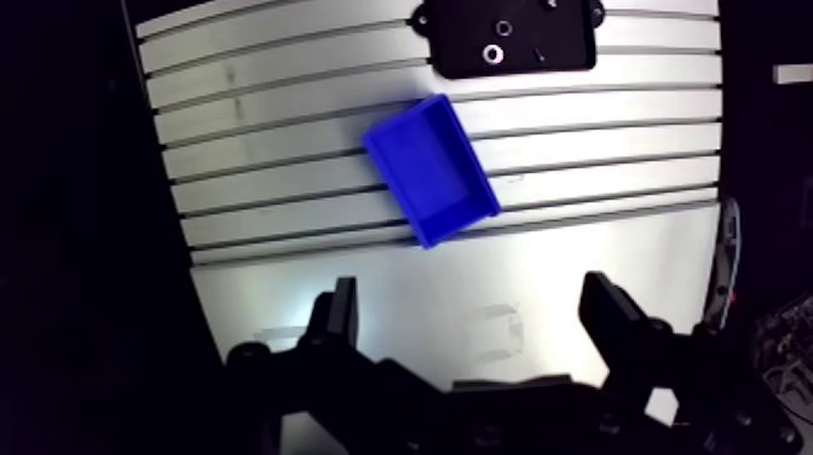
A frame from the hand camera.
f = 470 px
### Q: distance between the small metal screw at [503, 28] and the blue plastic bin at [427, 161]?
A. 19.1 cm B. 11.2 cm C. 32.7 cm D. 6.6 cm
A

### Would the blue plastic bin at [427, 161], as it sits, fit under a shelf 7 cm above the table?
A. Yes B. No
A

